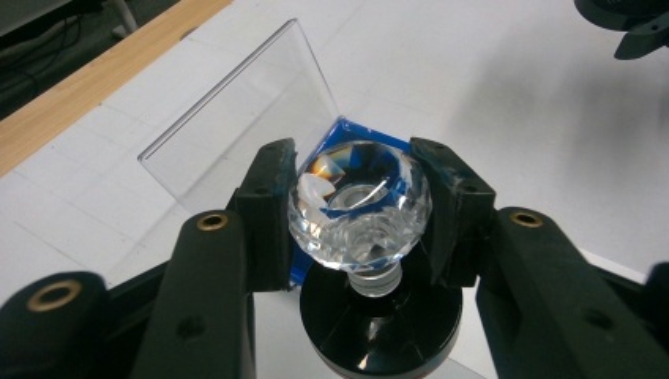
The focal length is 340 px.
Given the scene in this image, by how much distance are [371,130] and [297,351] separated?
0.168 metres

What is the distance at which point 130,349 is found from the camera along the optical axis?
6.2 cm

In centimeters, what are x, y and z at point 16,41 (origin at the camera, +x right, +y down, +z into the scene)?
(-130.7, -60.8, 140.1)

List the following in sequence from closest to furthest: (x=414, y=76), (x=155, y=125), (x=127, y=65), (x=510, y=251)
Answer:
(x=510, y=251)
(x=155, y=125)
(x=414, y=76)
(x=127, y=65)

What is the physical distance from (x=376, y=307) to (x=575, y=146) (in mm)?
264

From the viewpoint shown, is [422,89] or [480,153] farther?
[422,89]

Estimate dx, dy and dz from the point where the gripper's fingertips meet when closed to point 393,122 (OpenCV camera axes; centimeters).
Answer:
(4.6, -5.4, 19.0)

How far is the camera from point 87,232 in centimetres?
24.6

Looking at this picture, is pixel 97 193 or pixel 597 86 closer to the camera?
pixel 97 193

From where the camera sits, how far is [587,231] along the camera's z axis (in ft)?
0.766

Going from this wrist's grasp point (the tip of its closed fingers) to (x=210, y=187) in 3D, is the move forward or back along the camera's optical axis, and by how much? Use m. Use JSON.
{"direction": "forward", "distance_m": 0.097}

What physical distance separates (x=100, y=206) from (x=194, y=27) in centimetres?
26.7

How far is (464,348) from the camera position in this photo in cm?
19.5

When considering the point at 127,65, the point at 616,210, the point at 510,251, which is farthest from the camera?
the point at 127,65

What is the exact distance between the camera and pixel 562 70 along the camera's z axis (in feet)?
1.079

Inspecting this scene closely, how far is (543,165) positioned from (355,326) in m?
0.238

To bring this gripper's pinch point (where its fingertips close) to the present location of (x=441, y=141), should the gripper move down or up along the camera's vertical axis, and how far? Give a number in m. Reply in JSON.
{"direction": "up", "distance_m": 0.036}

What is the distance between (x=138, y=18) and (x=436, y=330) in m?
2.089

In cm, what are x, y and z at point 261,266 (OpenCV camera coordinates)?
(-1.8, 1.8, 8.3)

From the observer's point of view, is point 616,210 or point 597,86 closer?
point 616,210

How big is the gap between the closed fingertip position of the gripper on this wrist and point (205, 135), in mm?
117

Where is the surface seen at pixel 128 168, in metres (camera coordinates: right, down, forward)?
(-0.170, -0.018, 0.280)

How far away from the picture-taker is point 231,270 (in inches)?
2.43

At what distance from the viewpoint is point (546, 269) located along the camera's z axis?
60mm

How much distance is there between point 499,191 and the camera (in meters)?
0.254

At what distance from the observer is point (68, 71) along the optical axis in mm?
1457

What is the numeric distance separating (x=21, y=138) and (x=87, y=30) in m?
1.721
